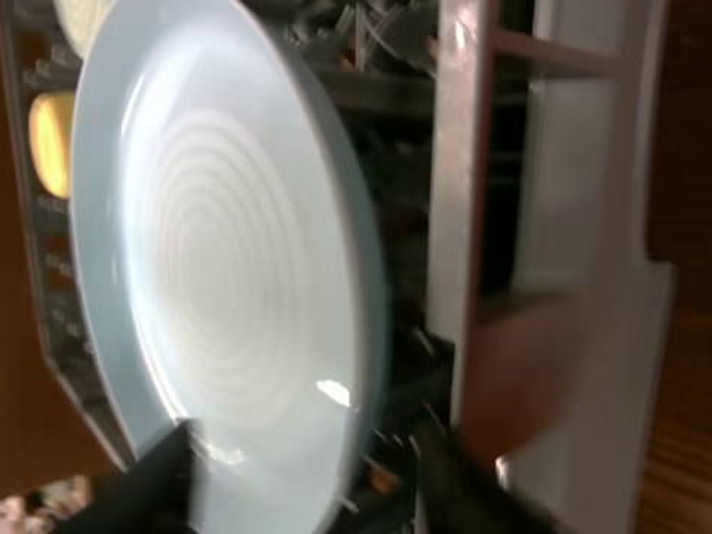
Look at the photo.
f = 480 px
Subtracting the depth of point x=613, y=74 from that of point x=157, y=51 gives 2.3 inches.
Out of point x=184, y=159 and point x=37, y=123, the one further from the camera is point x=37, y=123.
From where the picture was taken, point x=678, y=390 is about 6.2 inches away.
The distance between the lens and point x=229, y=162 is 6.5 inches.
